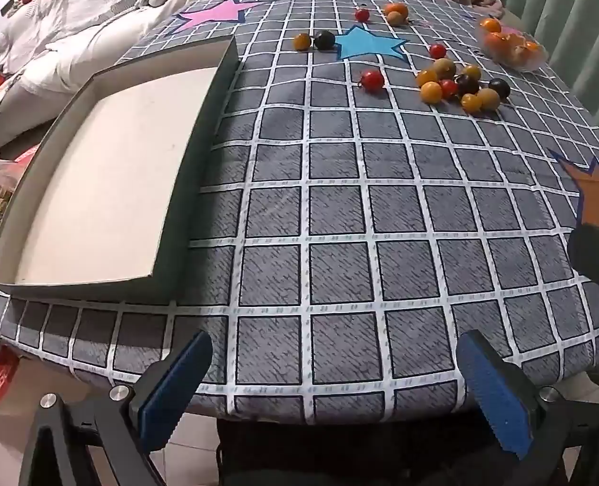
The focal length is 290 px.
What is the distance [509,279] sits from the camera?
0.497 feet

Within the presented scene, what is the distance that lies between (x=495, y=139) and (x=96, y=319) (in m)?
0.347

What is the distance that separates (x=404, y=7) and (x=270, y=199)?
415mm

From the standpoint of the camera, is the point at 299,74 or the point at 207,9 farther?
the point at 207,9

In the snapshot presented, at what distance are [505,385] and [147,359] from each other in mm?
169

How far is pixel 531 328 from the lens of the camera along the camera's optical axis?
5.26 inches

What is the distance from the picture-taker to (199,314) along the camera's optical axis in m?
0.156

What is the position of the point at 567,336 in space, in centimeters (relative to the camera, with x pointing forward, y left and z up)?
(12.4, -17.2, -6.2)

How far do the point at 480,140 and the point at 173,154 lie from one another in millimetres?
261

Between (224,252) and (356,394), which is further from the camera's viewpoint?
(224,252)

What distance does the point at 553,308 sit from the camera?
0.448 ft

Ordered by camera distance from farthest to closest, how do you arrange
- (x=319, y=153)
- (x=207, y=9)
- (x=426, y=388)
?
(x=207, y=9) > (x=319, y=153) > (x=426, y=388)

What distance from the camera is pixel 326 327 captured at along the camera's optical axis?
0.149m

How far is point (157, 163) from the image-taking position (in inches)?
8.32

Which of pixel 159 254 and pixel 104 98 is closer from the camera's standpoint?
pixel 159 254

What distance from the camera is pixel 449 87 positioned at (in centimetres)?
23.4

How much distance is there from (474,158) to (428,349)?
6.27 inches

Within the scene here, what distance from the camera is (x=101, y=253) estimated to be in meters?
0.176

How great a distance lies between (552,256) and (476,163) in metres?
0.096

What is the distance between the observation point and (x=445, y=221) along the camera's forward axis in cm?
17.5

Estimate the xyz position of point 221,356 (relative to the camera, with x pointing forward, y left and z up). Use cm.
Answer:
(14.4, 4.2, -6.0)

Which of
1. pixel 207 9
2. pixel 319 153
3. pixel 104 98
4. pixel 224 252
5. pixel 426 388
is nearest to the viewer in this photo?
pixel 426 388

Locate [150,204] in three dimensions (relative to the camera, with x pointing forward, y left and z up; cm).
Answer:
(19.2, 10.9, 2.7)
